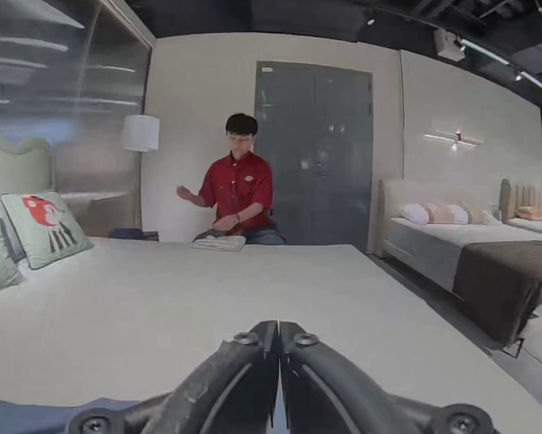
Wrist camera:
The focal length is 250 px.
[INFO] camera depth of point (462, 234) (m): 1.7
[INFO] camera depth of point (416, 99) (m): 2.7
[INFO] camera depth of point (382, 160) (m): 2.9
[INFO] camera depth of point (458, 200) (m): 2.8
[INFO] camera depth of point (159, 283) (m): 0.8
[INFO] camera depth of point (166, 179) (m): 2.8
